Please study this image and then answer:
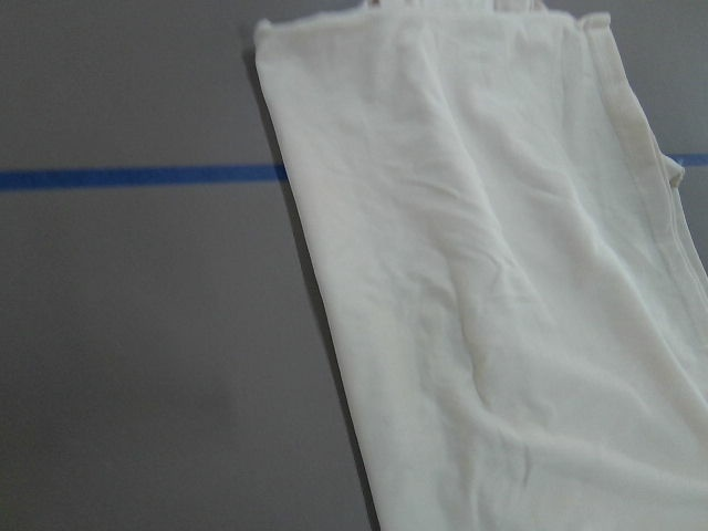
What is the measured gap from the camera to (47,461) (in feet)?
0.697

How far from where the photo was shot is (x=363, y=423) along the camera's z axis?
0.846ft

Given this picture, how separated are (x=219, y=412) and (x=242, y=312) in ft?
0.158

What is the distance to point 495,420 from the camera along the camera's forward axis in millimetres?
280

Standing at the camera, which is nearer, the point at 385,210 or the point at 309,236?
the point at 309,236

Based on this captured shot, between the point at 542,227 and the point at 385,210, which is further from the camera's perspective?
the point at 542,227

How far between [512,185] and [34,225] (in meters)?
0.269

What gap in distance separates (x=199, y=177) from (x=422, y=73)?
160mm

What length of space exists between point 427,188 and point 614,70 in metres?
0.210

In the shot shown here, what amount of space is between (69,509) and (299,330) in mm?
124

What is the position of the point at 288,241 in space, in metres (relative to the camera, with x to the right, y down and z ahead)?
(-0.035, -0.014, 0.272)

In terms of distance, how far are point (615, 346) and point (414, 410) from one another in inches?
5.79

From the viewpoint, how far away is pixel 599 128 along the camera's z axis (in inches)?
14.78

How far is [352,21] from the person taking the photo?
0.321m

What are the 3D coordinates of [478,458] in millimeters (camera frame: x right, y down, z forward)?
(65, 100, 271)

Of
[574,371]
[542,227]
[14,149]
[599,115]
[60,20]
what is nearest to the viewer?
[14,149]

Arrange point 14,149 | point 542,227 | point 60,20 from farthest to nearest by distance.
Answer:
point 542,227
point 60,20
point 14,149

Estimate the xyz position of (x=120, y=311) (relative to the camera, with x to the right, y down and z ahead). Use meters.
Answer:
(-0.107, 0.020, 0.236)

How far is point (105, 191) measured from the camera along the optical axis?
0.246 metres

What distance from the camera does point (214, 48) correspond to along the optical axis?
11.16 inches

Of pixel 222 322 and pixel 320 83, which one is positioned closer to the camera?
pixel 222 322

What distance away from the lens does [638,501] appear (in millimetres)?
305

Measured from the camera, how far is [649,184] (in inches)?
14.80
